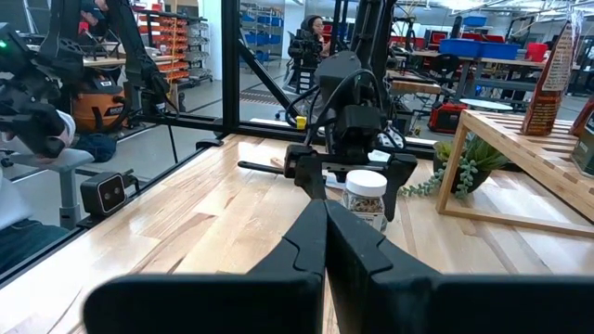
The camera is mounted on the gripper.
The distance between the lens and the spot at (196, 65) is 397.2 centimeters.
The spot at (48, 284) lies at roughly 30.3 centimeters from the camera.
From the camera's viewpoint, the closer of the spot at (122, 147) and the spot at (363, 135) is the spot at (363, 135).
